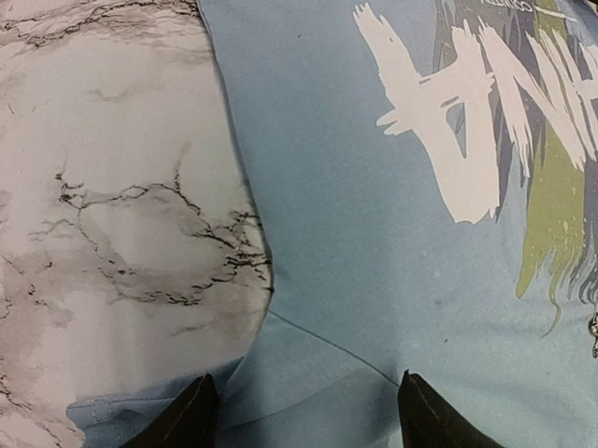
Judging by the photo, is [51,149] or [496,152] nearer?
[51,149]

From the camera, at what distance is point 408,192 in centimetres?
11.6

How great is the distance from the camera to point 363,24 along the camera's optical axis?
128mm

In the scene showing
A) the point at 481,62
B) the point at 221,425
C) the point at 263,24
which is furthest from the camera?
the point at 481,62

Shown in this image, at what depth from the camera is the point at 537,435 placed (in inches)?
4.40

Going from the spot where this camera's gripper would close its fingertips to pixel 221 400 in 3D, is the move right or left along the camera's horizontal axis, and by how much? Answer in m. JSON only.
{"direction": "left", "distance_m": 0.029}

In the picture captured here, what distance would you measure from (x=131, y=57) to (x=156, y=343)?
0.391 feet

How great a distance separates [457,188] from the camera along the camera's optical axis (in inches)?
4.77

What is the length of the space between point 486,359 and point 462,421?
63mm

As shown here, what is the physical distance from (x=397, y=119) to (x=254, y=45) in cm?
6.8

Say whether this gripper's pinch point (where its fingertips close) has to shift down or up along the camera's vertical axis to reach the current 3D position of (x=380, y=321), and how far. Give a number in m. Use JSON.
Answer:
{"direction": "up", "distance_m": 0.021}

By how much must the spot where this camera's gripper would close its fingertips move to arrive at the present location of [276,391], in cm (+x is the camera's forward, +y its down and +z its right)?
(0.1, 0.0, -1.0)

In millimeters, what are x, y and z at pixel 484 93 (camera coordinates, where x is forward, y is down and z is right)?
(135, -71, 93)

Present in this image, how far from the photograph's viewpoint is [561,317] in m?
0.121

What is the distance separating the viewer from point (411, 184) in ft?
0.384

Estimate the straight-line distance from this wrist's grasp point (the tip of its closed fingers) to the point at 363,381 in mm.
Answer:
21

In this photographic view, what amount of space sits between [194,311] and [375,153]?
0.286 feet

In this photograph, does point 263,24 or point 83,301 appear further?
point 263,24

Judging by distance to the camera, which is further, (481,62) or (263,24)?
(481,62)

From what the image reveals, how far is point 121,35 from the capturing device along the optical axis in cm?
11.1

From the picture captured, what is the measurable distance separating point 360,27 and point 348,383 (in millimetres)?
152

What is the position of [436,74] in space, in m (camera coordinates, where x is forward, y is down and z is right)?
(0.131, -0.075, 0.064)

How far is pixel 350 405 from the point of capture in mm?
97

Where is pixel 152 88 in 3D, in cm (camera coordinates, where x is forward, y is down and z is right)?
(11.0, -5.8, -6.2)

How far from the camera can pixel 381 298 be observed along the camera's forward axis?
10.6cm

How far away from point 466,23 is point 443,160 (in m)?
0.105

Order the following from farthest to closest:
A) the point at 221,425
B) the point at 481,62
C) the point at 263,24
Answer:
the point at 481,62
the point at 263,24
the point at 221,425
